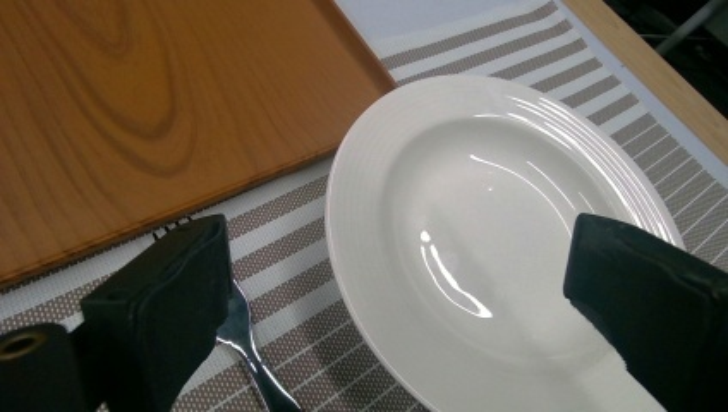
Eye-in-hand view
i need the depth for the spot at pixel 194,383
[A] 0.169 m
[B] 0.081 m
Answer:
[A]
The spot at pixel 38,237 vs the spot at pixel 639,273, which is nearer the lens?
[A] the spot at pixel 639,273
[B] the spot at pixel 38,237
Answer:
[A]
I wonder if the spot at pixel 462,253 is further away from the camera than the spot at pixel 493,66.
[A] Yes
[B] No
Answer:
[B]
